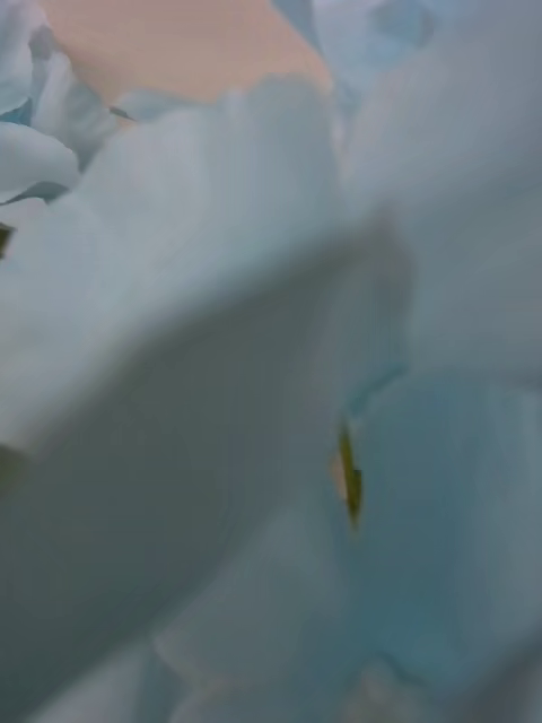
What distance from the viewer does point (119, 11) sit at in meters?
0.122

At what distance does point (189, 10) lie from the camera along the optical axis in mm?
121

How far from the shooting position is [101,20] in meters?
0.122

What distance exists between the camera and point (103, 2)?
0.122 metres
